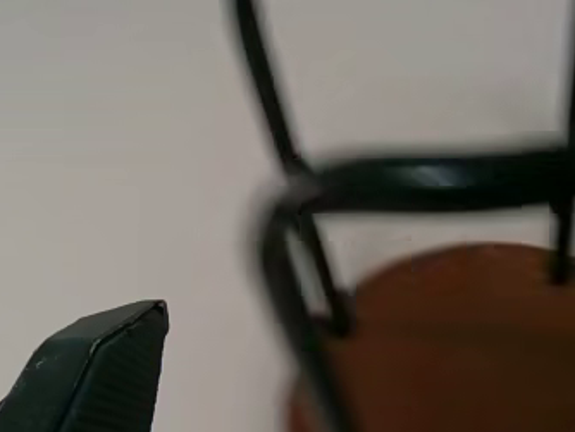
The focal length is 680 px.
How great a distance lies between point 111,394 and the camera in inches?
2.99

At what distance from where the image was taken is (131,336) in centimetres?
8.5

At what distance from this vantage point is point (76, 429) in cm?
6.6

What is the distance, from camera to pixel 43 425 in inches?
2.53

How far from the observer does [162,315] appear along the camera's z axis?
0.099m

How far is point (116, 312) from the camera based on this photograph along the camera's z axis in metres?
0.093

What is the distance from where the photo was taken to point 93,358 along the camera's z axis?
74 mm
